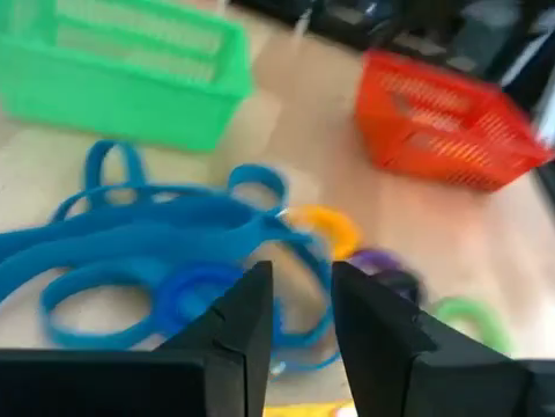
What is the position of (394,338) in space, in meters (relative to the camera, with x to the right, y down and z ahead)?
(0.020, 0.023, 0.066)

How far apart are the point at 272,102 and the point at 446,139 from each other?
7.23 inches

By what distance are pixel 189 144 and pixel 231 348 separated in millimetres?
267

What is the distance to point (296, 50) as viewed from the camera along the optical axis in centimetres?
53.6

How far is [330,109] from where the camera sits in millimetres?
452

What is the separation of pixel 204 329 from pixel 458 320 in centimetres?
25.9

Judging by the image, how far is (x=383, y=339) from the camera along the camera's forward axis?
70 mm

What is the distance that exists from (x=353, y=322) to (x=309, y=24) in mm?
581

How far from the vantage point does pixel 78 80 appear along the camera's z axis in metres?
0.252

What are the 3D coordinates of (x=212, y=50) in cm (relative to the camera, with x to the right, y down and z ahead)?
(-6.7, -16.1, 38.1)

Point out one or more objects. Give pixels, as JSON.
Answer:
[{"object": "blue bands", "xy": [111, 248]}]

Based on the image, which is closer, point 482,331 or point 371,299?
point 371,299

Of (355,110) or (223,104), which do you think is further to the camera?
(355,110)

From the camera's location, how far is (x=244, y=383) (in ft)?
0.188

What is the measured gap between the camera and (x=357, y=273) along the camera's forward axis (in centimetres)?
9.7

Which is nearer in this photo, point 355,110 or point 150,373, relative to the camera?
point 150,373

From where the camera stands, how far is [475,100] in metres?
0.476

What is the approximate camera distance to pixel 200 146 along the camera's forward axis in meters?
0.309
